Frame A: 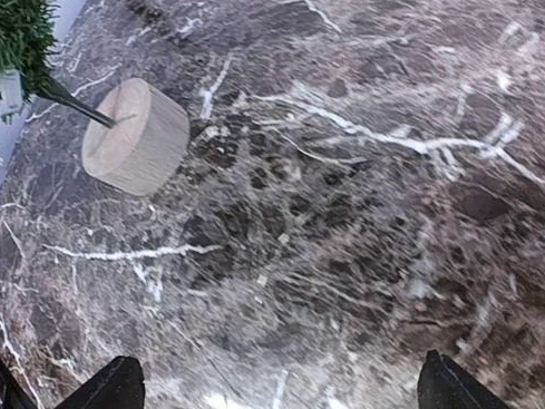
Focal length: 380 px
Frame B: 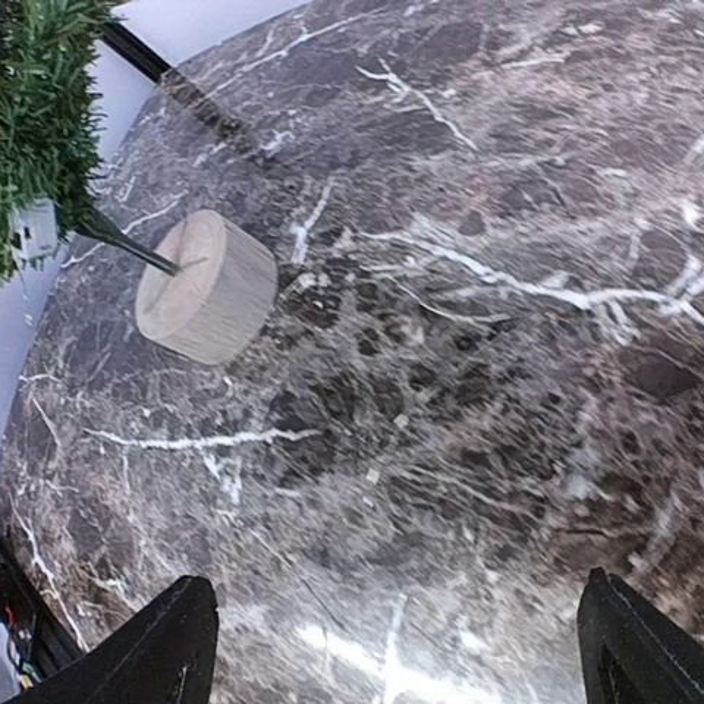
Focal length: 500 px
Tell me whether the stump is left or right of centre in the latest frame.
left
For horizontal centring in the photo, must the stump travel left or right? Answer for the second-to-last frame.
right
